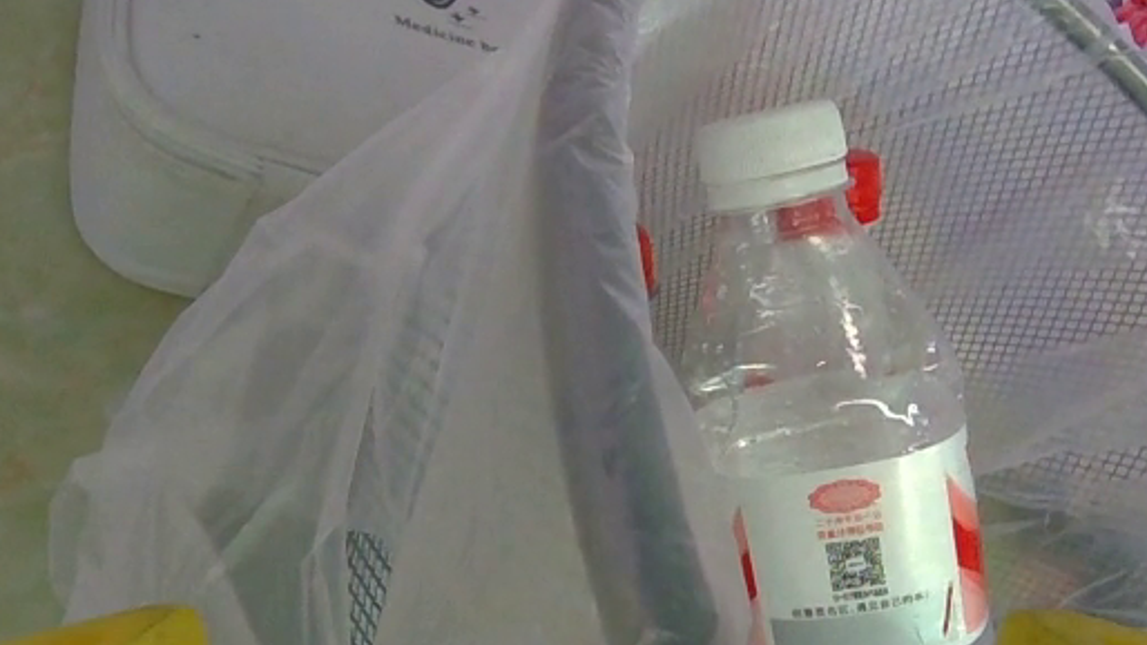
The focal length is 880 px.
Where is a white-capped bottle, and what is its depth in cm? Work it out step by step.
Location: (822, 373)
Endpoints: (734, 520), (966, 465)
Size in the image = √((966 - 734)² + (520 - 465)²) = 238 px
Physical size ≈ 5.2 cm
Distance from the camera = focal length · physical size / size in the image = 880 · 5.2 / 238 = 19.2 cm
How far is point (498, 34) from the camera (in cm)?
38.8
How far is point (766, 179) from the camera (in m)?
0.191
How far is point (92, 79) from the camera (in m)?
0.292
